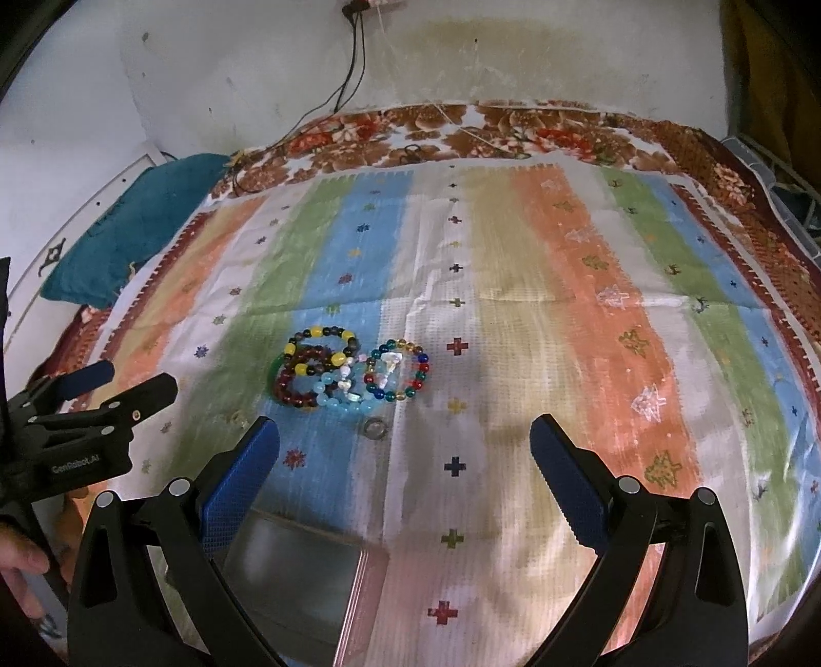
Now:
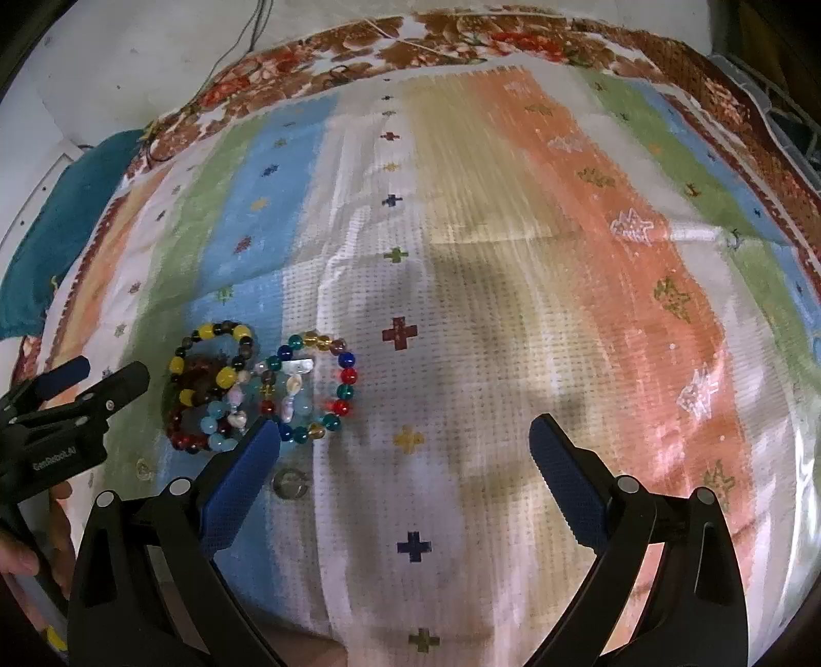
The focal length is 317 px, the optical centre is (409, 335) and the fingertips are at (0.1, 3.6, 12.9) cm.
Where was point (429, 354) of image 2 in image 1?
[474, 359]
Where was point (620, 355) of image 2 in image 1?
[590, 371]
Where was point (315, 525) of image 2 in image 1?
[389, 452]
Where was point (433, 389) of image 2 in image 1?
[474, 378]
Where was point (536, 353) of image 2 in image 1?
[536, 365]
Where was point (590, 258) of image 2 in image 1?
[577, 315]
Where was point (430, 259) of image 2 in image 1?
[478, 307]
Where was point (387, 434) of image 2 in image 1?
[444, 401]
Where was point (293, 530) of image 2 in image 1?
[370, 460]
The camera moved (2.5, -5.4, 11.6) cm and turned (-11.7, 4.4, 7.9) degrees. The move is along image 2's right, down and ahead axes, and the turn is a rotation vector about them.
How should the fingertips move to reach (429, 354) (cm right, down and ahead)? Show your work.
Same point in image 1: (474, 359)
Lens distortion: small
Without the rotation = (474, 359) rotated by (11.7, -4.4, -7.9) degrees = (448, 287)
Parallax in y = 287 - 354 = -67 px
Pixels from centre = 287 - 335 = -48 px
Depth = (focal length × move down - pixels from centre × move ahead) / parallax = (317 × (-5.4) - (-48) × 11.6) / (-67) = (-1711.8 - (-556.8)) / (-67) = -1155 / (-67) = 17.2 cm
Right of the camera = (x - centre x) × depth / focal length = (429 - 409) × 17.2 / 317 = 1.1 cm
Down from the camera = (y - centre y) × depth / focal length = (354 - 335) × 17.2 / 317 = 1.0 cm
From the fingertips = (right, down, depth) - fingertips = (1.1, 1.0, 17.2) - (0.1, 3.6, 12.9) = (1.0, -2.6, 4.3) cm
Between the fingers? no
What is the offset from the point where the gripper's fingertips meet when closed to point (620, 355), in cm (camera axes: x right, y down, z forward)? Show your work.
Same point in image 1: (590, 371)
Lens distortion: large, but it has little effect on this depth
Without the rotation = (590, 371) rotated by (11.7, -4.4, -7.9) degrees = (559, 283)
Parallax in y = 283 - 355 = -72 px
Pixels from centre = 283 - 335 = -52 px
Depth = (focal length × move down - pixels from centre × move ahead) / parallax = (317 × (-5.4) - (-52) × 11.6) / (-72) = (-1711.8 - (-603.2)) / (-72) = -1108.6 / (-72) = 15.4 cm
Right of the camera ≈ 12.2 cm
Down from the camera ≈ 1.1 cm
From the fingertips = (right, down, depth) - fingertips = (12.2, 1.1, 15.4) - (0.1, 3.6, 12.9) = (12.1, -2.5, 2.5) cm
Between the fingers? no
